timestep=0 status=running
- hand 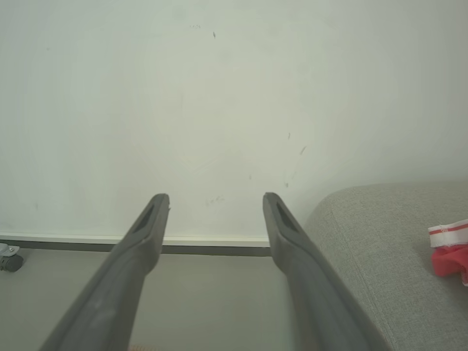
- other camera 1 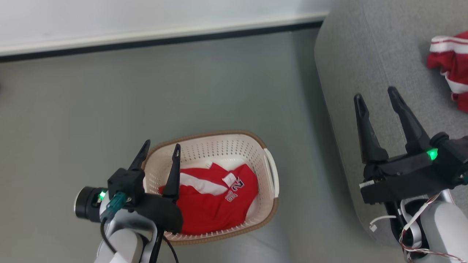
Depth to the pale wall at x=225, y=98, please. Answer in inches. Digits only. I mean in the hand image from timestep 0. 20.3
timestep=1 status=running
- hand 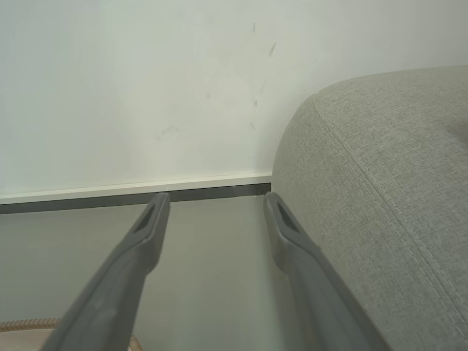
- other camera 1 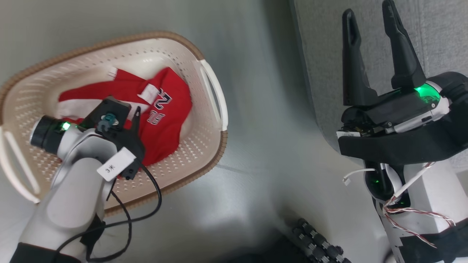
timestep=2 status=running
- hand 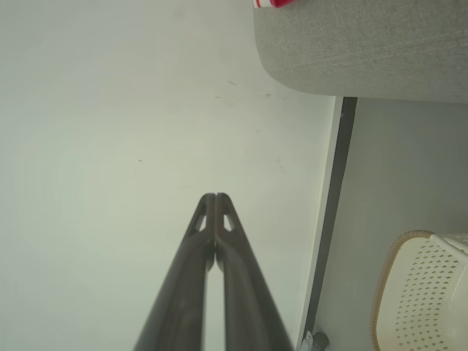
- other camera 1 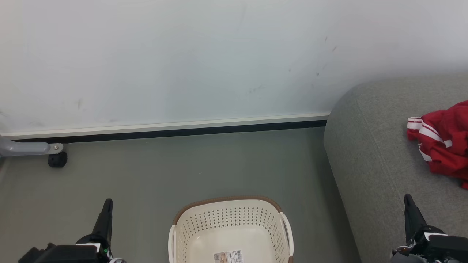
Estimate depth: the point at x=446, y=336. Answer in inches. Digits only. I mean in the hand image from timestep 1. 4.2
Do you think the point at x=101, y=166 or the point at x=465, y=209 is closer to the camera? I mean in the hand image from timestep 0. point at x=465, y=209
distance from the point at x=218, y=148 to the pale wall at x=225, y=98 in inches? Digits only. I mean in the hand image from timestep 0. 4.5
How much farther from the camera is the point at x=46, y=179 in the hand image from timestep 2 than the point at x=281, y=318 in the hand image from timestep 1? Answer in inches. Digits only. 7.6
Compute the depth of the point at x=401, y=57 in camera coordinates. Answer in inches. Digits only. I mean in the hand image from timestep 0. 17.7
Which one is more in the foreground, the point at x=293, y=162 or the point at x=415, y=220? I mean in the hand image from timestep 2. point at x=415, y=220
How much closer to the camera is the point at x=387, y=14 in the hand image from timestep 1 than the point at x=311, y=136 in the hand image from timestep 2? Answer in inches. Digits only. 11.4
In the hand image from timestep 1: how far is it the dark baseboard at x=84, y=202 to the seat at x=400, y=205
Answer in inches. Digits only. 27.6
